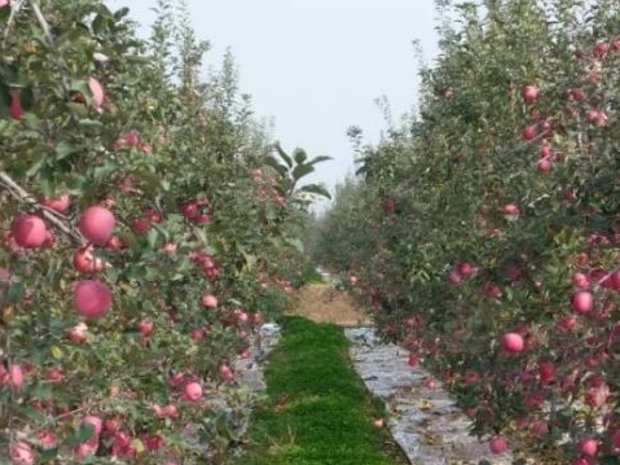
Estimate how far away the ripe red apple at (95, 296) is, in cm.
251.8
